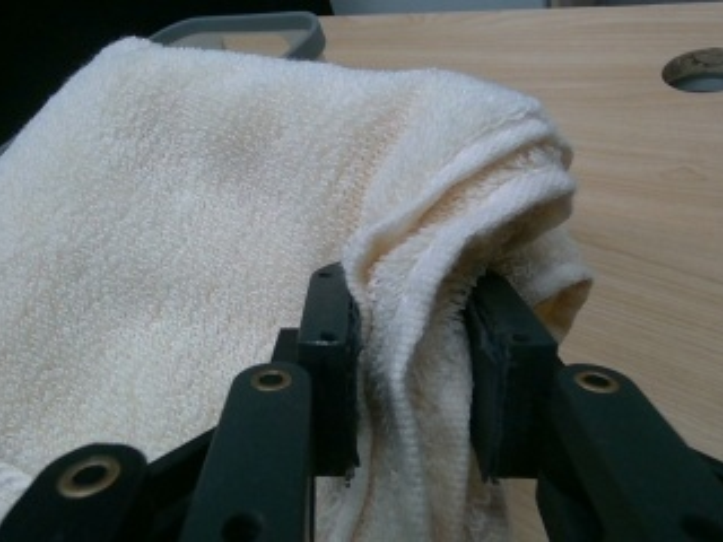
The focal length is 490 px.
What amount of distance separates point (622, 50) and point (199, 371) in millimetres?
373

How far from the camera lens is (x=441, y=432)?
7.3cm

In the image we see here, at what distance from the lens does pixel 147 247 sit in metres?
0.10

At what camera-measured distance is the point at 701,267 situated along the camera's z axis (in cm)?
21.9

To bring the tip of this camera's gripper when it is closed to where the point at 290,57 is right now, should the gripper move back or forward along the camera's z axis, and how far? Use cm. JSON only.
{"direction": "forward", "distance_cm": 18.5}

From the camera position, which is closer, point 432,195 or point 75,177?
point 432,195

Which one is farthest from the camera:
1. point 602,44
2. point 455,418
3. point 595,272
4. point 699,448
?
point 602,44

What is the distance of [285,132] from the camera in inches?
3.71

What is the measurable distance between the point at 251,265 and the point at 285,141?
0.03 metres

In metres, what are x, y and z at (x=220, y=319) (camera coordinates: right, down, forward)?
(-0.026, 0.009, 0.092)

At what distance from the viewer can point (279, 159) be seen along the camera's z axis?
0.09m

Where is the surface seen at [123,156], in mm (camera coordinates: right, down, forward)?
(-50, -24, 103)

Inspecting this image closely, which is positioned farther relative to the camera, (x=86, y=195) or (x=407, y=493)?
(x=86, y=195)

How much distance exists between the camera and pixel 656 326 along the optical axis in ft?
0.68

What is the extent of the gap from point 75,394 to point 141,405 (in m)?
0.01

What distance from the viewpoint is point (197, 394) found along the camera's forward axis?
0.293 ft

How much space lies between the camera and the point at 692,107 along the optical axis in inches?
11.23

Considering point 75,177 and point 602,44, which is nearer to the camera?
point 75,177

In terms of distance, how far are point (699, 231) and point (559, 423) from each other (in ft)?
0.71

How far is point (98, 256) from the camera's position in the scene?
98 mm

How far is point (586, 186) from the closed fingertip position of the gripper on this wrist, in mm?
205

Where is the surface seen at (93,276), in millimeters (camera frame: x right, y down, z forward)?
(-53, 1, 97)

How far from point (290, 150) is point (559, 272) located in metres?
0.06

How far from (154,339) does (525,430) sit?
0.222 ft

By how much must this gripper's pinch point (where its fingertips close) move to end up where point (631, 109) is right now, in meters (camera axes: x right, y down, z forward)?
(0.158, -0.106, 0.188)

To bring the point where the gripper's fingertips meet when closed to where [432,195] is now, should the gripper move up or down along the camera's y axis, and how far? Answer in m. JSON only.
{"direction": "up", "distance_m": 0.018}

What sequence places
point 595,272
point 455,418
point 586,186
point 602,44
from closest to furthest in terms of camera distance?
point 455,418, point 595,272, point 586,186, point 602,44
